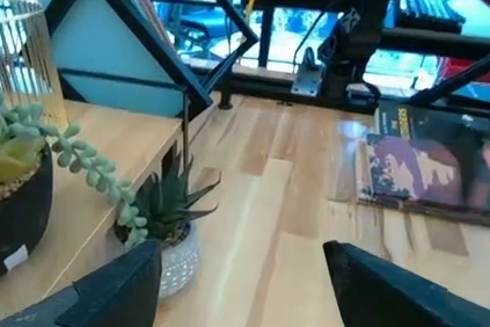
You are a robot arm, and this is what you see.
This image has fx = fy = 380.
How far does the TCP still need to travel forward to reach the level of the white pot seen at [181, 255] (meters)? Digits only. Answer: 0.217
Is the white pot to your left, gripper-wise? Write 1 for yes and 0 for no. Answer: 1
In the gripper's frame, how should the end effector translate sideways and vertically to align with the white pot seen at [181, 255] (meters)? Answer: 0.042 to the left and 0.120 down
